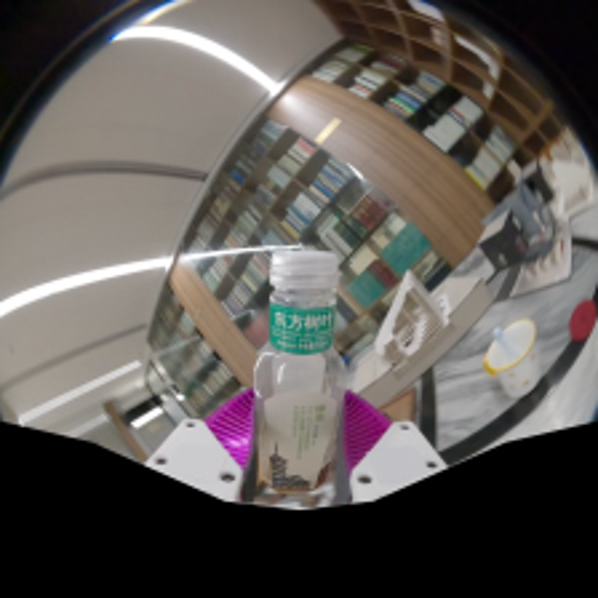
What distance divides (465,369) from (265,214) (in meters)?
2.417

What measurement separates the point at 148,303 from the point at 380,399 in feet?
14.058

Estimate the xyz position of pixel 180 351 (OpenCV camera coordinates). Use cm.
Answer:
(-219.8, 97.3, 383.5)

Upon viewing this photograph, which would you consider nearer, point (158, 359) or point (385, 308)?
point (385, 308)

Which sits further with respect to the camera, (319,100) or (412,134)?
(319,100)

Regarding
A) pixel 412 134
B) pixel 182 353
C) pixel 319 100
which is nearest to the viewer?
pixel 412 134

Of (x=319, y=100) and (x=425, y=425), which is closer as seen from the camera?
(x=425, y=425)

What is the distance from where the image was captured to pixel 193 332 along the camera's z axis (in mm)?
3503

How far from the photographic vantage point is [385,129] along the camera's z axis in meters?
1.662

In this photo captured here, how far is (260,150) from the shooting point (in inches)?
89.82

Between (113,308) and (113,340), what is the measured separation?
3.204 ft

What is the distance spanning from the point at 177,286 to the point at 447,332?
12.230 feet

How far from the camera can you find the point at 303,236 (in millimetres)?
2317

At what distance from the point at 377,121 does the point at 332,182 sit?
83.4 cm

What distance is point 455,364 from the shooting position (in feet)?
1.588

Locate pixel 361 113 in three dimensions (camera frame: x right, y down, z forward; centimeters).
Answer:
(62.1, -184.1, 170.3)

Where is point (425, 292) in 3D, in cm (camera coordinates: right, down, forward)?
(39.5, -1.9, 65.5)

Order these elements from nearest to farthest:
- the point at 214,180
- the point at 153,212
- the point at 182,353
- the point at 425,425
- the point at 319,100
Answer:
the point at 425,425
the point at 319,100
the point at 153,212
the point at 214,180
the point at 182,353

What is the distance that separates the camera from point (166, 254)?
320.6 cm

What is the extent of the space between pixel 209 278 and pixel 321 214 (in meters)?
1.779

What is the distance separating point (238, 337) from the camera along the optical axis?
3.025 meters

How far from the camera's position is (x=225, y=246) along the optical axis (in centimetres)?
279.6

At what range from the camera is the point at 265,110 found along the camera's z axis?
212.9 cm
